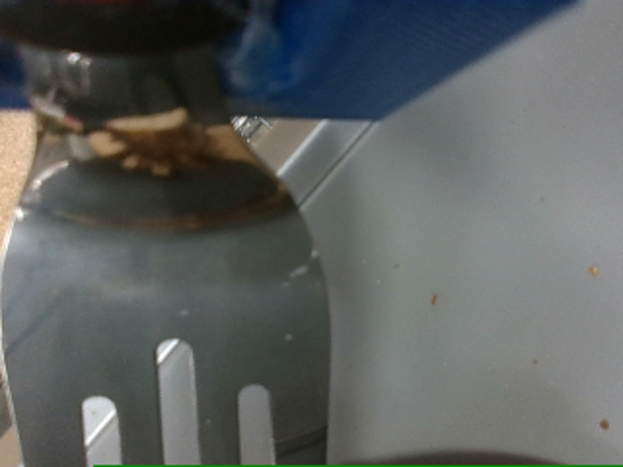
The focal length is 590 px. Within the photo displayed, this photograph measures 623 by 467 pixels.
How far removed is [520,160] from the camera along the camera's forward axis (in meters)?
0.140

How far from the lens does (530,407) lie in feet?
0.489

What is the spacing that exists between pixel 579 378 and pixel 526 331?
1.9 centimetres

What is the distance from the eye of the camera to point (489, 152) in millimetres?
139

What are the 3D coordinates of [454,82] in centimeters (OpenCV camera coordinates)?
(3.0, -3.4, 13.5)

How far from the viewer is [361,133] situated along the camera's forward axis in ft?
0.444

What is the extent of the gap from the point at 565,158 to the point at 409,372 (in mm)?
63

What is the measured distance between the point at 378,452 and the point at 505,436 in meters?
0.032

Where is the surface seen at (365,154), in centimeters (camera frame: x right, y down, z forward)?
(1.0, -1.7, 13.6)

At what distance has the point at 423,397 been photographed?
145mm

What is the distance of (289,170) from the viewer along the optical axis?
0.442 ft

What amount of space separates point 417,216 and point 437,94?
0.028m

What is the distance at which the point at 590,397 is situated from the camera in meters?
0.151

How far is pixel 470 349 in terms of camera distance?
0.145m

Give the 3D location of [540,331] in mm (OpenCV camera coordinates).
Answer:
(54, 25, 147)

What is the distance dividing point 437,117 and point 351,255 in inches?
1.46

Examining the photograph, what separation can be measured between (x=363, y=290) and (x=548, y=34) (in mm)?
72

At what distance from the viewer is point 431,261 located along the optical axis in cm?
14.1
